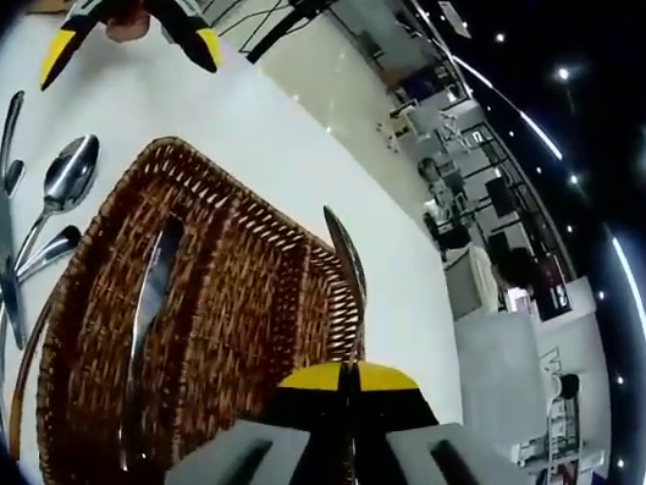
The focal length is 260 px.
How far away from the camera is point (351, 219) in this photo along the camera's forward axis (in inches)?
17.20

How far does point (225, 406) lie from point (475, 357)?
0.78 metres

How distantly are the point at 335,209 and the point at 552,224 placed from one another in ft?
17.98

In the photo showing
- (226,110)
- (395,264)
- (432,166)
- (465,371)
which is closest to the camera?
(226,110)

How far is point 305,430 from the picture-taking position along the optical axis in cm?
6.0

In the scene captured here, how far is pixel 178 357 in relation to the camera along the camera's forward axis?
0.15m

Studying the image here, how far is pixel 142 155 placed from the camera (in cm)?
14.1

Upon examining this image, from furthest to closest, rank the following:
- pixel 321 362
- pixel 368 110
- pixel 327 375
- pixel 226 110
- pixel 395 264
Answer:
pixel 368 110
pixel 395 264
pixel 226 110
pixel 321 362
pixel 327 375

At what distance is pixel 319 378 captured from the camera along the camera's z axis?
0.307ft

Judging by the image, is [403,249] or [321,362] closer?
[321,362]

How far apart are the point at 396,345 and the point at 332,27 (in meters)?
5.87

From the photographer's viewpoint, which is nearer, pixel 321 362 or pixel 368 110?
pixel 321 362

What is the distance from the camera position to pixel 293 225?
23.9cm

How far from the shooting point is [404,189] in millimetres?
3515

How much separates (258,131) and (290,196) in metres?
0.11

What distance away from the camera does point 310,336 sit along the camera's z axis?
25.8 cm

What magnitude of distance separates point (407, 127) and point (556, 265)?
124.92 inches

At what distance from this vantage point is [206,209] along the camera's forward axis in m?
0.22

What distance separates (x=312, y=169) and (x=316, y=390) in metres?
0.36

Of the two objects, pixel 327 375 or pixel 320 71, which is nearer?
pixel 327 375

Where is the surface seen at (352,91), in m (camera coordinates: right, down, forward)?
(0.404, -2.328, 3.459)

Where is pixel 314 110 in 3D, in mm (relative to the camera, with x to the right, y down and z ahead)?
(-107, -1319, 2349)

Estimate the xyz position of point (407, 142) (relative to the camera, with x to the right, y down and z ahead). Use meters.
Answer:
(1.465, -1.790, 4.163)
